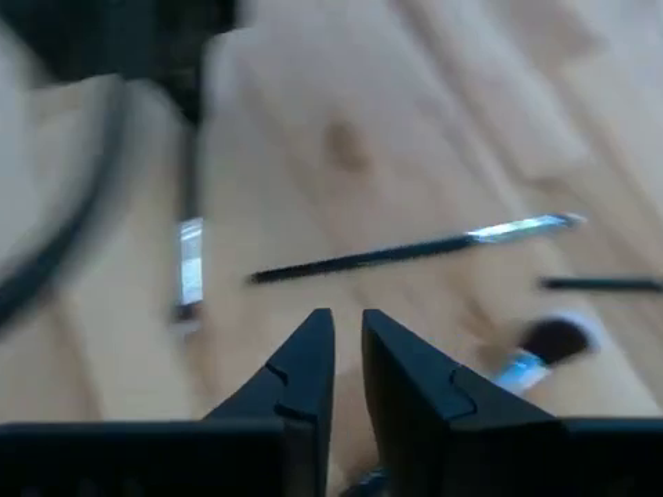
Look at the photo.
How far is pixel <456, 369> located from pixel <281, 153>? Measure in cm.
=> about 17.5cm
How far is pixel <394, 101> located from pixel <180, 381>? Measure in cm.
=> about 17.5cm
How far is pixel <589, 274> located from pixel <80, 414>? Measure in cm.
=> about 23.8cm
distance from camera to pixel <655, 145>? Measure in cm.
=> about 22.9cm
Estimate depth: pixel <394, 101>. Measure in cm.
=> about 23.8cm
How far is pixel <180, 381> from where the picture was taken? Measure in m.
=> about 0.196m
